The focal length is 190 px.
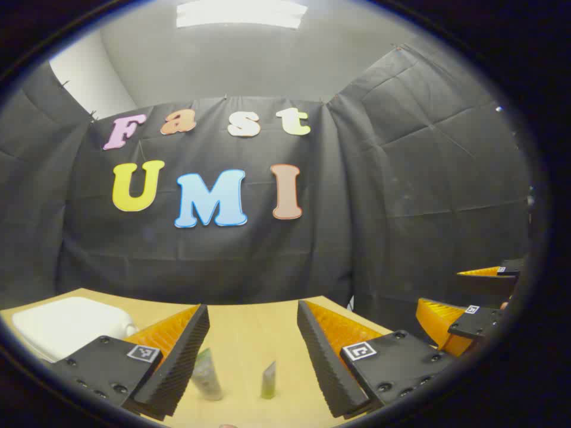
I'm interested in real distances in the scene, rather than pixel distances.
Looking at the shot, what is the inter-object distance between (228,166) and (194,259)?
616 mm

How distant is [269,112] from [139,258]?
4.237 feet

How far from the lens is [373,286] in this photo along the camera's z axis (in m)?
0.833

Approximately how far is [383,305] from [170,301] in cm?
113.2

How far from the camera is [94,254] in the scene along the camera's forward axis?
0.701 m

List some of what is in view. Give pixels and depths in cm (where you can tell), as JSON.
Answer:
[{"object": "black cloth wall", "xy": [407, 196], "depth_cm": 83.1}, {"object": "pale wooden tabletop", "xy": [252, 324], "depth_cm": 51.4}, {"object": "smaller yellow-green tube", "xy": [269, 380]}]

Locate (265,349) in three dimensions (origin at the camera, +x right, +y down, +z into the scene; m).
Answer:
(-0.032, 0.392, 0.371)

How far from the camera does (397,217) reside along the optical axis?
83.1 cm

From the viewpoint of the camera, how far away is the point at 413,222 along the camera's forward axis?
0.809 m

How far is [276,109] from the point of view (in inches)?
42.81

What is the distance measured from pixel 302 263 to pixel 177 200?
0.779 m

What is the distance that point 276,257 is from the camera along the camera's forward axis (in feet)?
3.168

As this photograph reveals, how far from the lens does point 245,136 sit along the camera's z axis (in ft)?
3.476

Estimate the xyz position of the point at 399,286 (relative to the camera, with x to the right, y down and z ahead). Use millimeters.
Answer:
(600, 397, 776)

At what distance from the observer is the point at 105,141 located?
82.8 centimetres
